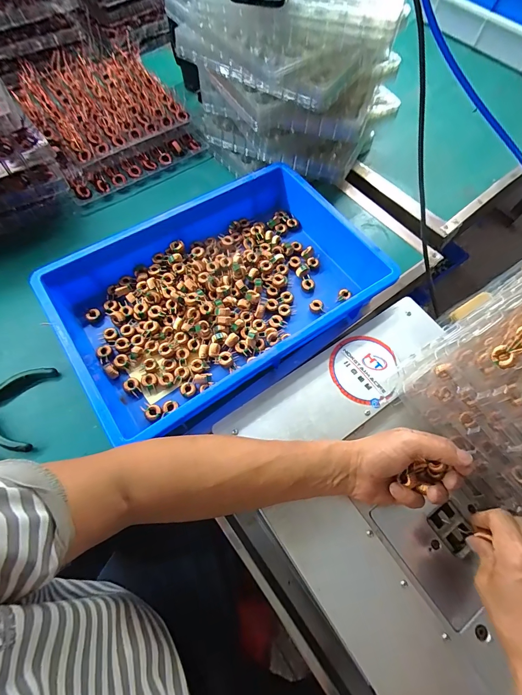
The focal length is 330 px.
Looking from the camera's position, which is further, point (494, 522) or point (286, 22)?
point (286, 22)

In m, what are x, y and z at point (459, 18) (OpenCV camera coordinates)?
(0.505, -0.841, 0.841)

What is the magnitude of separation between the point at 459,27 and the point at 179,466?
123.4 centimetres

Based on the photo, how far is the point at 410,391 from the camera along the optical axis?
413 millimetres

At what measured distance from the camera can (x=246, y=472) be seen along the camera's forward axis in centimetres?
33.2

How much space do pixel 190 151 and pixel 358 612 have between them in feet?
2.528

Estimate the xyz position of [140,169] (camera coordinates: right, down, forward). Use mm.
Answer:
(-229, -339, 626)

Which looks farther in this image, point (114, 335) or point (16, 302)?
point (16, 302)

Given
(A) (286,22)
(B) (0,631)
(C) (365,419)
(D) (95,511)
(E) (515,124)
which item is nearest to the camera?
(B) (0,631)

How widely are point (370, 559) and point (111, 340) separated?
16.80 inches

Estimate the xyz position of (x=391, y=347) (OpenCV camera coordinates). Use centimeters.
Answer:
(18.0, 0.0, 45.5)

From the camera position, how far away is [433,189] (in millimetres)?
762

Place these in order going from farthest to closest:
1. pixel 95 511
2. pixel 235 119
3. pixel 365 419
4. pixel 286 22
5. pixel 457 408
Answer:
pixel 235 119 → pixel 286 22 → pixel 365 419 → pixel 457 408 → pixel 95 511

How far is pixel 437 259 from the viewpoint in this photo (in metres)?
0.581

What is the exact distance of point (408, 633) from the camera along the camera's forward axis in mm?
329

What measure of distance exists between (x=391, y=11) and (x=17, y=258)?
0.691 meters

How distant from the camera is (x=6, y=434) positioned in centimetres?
43.4

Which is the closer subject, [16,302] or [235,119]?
[16,302]

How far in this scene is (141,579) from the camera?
42.7cm

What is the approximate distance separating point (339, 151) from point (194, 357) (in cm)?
47.8

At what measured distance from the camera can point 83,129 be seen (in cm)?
61.6

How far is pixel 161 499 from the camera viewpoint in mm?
320

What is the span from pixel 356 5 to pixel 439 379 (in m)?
0.513
